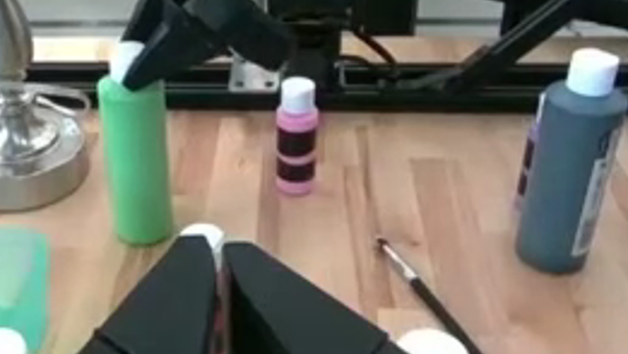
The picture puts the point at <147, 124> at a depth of 0.490 m.
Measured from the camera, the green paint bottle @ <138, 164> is 0.496 m away.
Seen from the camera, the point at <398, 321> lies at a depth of 0.483 m.
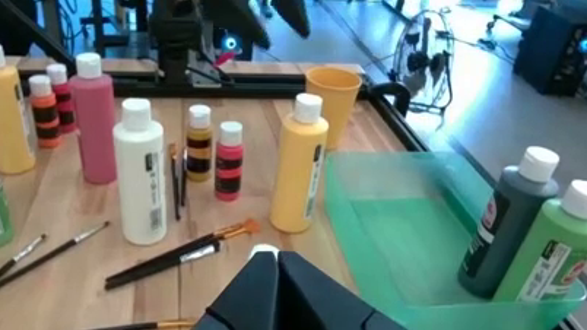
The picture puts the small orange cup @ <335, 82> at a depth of 0.723 m.
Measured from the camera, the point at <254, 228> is 0.556 m away.
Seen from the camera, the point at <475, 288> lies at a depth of 0.507 m.
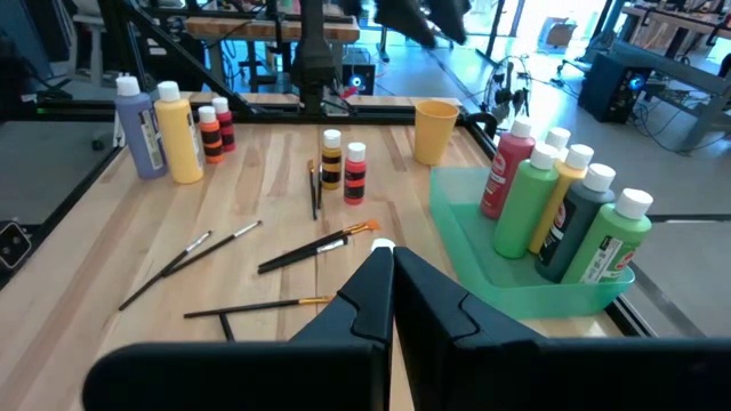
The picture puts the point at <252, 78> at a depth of 2.868 m.
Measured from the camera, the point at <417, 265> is 0.090 m away.
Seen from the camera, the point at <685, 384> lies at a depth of 0.034 m.
